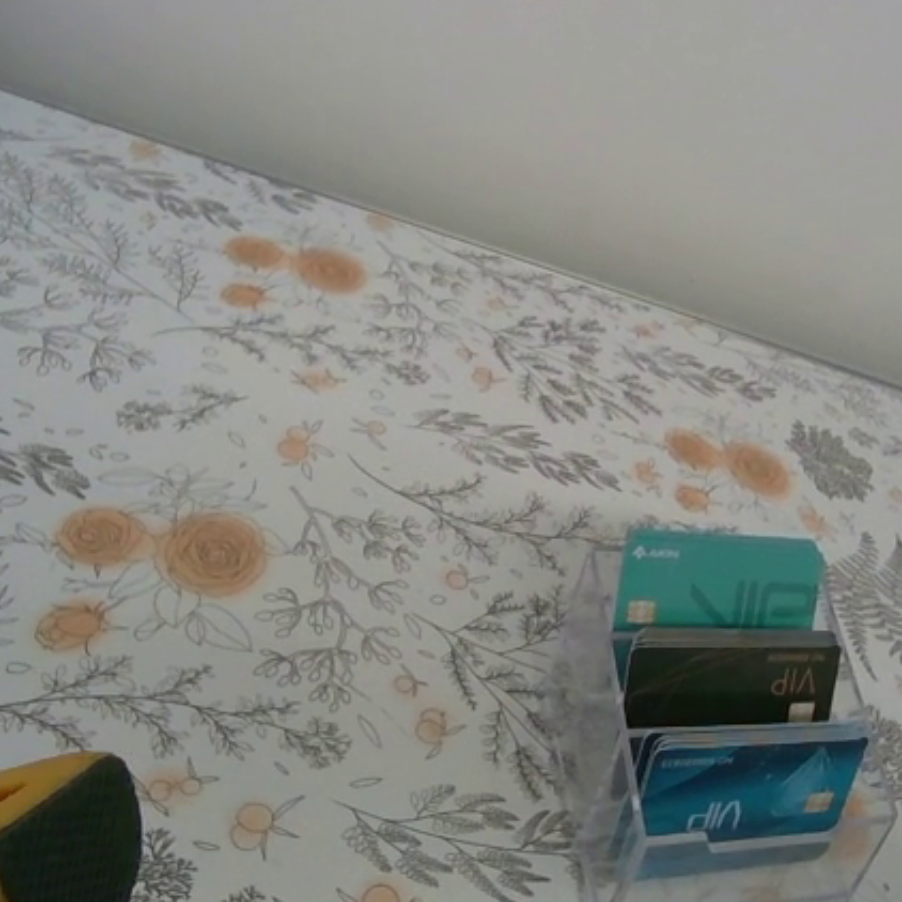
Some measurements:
Operator: With 300 mm more along my pointing direction, would I still be short of the card holder located at 689,881? Write 1 for yes and 0 for no.
Robot: 0
Operator: in the cam frame, jaws up or down toward the card holder located at 689,881
Robot: Down, in its own frame.
